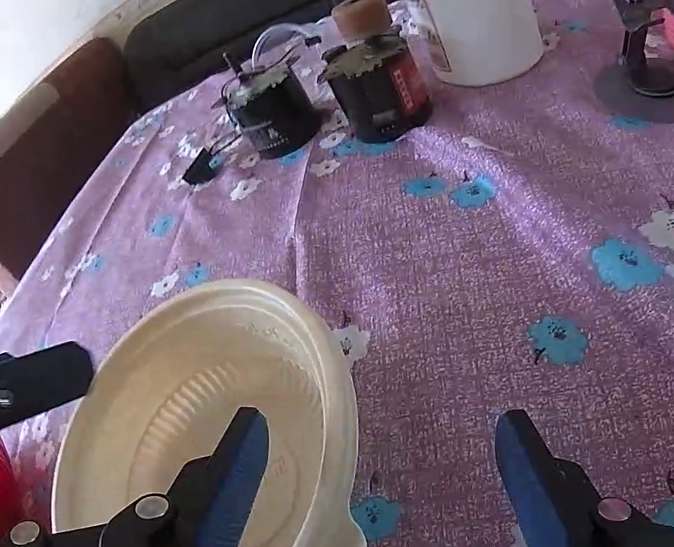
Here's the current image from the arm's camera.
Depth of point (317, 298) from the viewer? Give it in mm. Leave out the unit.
226
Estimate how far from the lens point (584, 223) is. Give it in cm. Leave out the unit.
16.8
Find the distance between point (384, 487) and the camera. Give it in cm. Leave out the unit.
15.2
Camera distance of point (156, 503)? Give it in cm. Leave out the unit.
7.3
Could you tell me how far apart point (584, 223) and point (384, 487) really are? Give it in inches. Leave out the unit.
5.1
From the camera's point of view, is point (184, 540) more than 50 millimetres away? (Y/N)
Y
